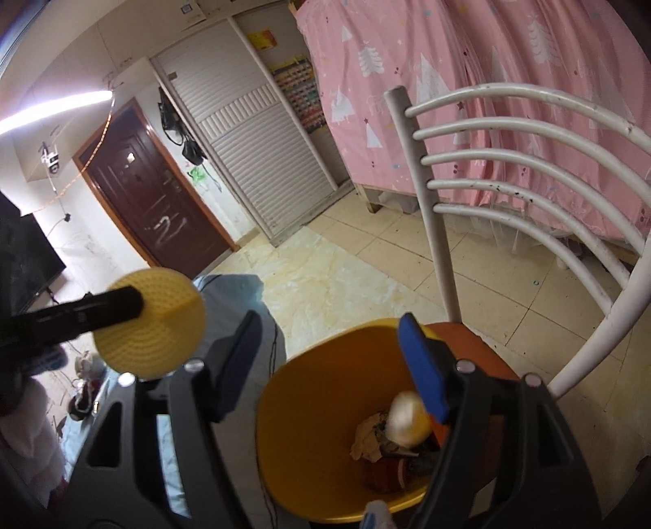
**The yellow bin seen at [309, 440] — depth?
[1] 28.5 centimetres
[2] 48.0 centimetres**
1

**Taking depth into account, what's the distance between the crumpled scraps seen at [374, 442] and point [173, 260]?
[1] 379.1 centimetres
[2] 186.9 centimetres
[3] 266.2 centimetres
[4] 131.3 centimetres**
3

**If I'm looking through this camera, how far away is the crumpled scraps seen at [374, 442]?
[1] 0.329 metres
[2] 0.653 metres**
1

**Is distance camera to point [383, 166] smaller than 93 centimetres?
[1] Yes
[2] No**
2

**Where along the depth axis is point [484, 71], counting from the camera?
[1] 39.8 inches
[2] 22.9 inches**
2

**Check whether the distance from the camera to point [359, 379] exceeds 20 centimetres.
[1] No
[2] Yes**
2

